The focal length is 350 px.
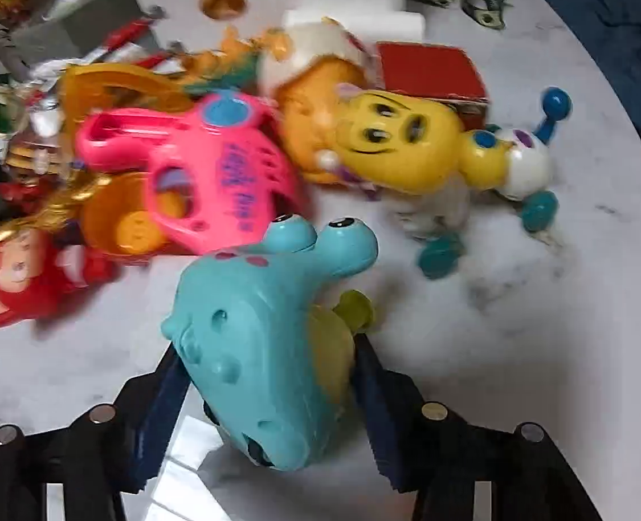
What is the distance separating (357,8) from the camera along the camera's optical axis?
212 mm

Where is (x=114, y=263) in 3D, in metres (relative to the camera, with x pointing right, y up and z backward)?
(-0.108, -0.002, -0.161)

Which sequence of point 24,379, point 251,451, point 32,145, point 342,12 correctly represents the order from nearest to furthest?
point 251,451 → point 24,379 → point 32,145 → point 342,12

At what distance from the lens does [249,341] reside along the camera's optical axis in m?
0.078

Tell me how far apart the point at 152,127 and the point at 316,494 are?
180 mm

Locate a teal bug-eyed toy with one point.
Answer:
(256, 322)

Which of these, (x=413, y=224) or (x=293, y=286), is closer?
(x=293, y=286)

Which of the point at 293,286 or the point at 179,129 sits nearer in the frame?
the point at 293,286

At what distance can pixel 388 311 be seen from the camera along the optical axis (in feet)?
0.456

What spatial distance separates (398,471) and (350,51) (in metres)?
0.171

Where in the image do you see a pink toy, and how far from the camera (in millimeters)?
(210, 168), 135 millimeters

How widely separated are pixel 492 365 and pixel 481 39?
29.2 cm

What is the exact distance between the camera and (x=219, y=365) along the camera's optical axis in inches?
3.12

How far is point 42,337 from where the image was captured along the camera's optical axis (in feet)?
0.472

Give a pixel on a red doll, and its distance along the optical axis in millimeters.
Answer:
(22, 276), 121 millimeters

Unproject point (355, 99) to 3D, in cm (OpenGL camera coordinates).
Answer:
(1.2, 5.0, -10.1)

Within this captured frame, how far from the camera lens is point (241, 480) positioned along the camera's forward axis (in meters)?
0.109

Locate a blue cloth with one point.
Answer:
[632, 37]

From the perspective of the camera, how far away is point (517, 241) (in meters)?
0.149

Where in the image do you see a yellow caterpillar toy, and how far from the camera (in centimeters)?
(398, 139), 9.3 centimeters

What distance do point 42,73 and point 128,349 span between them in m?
0.276

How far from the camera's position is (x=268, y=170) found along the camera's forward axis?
0.455 feet
